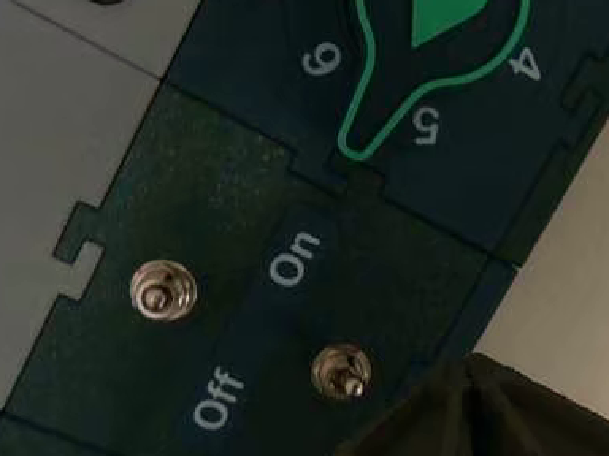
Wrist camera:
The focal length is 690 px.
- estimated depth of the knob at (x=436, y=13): 16 cm
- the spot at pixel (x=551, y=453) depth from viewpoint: 8 cm
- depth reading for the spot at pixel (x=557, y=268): 28 cm
